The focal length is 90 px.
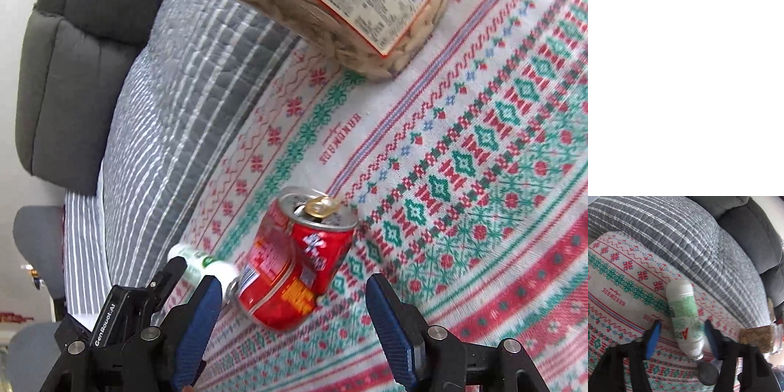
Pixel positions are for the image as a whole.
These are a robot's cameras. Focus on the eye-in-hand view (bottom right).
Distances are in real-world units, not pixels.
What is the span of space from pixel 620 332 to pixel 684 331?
0.279 feet

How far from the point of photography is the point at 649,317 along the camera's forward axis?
12.0 centimetres

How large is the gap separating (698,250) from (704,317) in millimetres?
136

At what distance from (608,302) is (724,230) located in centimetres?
65.8

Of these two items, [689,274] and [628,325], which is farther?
[689,274]

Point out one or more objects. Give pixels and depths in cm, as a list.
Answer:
- patterned cloth (611,289): 9.7 cm
- white bottle (684,316): 11.2 cm

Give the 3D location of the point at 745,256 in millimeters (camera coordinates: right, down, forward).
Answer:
(377, -244, 471)

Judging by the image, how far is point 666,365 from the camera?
0.11m

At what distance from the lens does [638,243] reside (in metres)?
0.14

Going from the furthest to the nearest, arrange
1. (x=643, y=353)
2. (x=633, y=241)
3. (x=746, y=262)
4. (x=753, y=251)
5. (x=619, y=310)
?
(x=753, y=251) > (x=746, y=262) > (x=633, y=241) > (x=619, y=310) > (x=643, y=353)

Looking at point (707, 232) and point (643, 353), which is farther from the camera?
point (707, 232)

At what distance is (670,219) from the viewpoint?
0.14 m

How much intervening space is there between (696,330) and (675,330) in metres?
0.03

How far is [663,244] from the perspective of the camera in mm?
156

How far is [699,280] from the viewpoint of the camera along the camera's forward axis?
0.19 meters

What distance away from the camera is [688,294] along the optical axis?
0.12m

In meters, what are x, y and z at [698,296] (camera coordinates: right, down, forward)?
(0.025, 0.005, 0.177)

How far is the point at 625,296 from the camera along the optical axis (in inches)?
4.23
